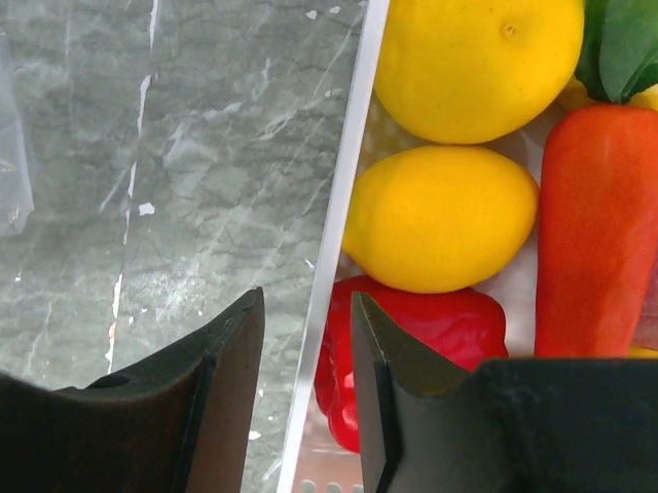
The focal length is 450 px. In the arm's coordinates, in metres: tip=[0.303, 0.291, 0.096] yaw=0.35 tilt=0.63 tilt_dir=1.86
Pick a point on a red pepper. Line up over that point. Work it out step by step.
Red pepper: at (609, 143)
Going straight down, the gripper lands at: (308, 241)
Gap right in the picture ~ 0.111 m
Gap up in the picture ~ 0.051 m
Picture right, in the arm's axes = (cos(yaw), sin(yaw)) = (cos(0.35), sin(0.35)) = (0.939, 0.343)
Picture up, in the arm's axes = (-sin(yaw), cos(yaw)) = (-0.343, 0.939)
Move = gap right * picture right + gap up * picture up = 0.111 * (0.939, 0.343) + 0.051 * (-0.343, 0.939) = (0.087, 0.086) m
Target = tip + move = (0.303, 0.291) + (0.087, 0.086) = (0.390, 0.377) m
Distance to move = sqrt(0.087**2 + 0.086**2) = 0.122 m
Lined up before moving (within 0.02 m)? 0.122 >= 0.02, so no
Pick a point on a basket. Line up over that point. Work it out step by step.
Basket: at (321, 467)
Going straight down, the gripper lands at: (308, 241)
Gap right in the picture ~ 0.005 m
Gap up in the picture ~ -0.134 m
Picture right, in the arm's axes = (cos(yaw), sin(yaw)) = (cos(0.35), sin(0.35)) = (0.939, 0.343)
Picture up, in the arm's axes = (-sin(yaw), cos(yaw)) = (-0.343, 0.939)
Move = gap right * picture right + gap up * picture up = 0.005 * (0.939, 0.343) + (-0.134) * (-0.343, 0.939) = (0.051, -0.124) m
Target = tip + move = (0.303, 0.291) + (0.051, -0.124) = (0.354, 0.167) m
Distance to move = sqrt(0.051**2 + (-0.124)**2) = 0.134 m
Lined up before moving (within 0.02 m)? 0.134 >= 0.02, so no
